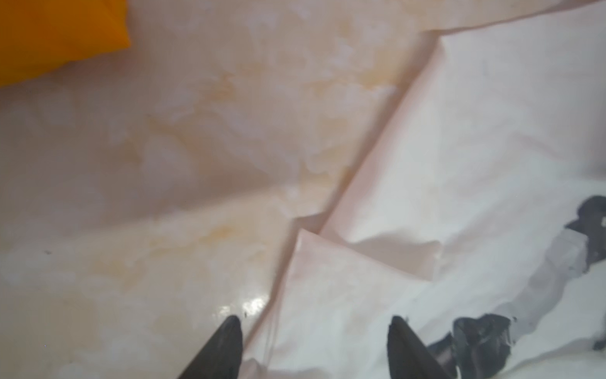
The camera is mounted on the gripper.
Which one is closer to the lens, the point at (559, 38) or the point at (370, 13), in this image? Answer in a sentence. -> Between the point at (559, 38) and the point at (370, 13), the lens is nearest to the point at (370, 13).
Which one is closer to the lens, the point at (399, 52) or the point at (418, 312), in this image? Answer in a sentence. -> Between the point at (399, 52) and the point at (418, 312), the lens is nearest to the point at (399, 52).
What's the spatial distance between the point at (403, 161) and the point at (463, 23)? Answer in a sentence. -> Measured point to point, the point at (403, 161) and the point at (463, 23) are 89 millimetres apart.
